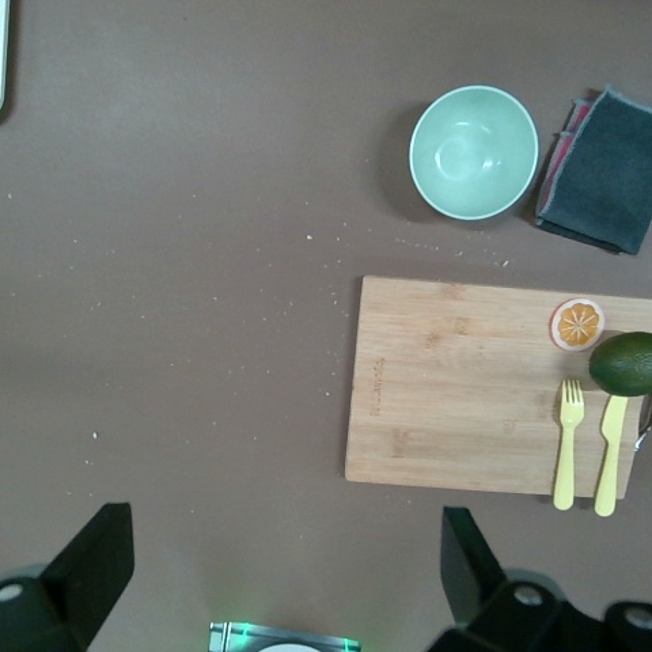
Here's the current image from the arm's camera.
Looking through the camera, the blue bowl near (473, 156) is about 0.523 m away.
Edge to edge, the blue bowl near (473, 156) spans 0.118 m.
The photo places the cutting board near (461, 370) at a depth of 0.574 m.
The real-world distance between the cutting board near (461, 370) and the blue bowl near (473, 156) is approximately 0.223 m.
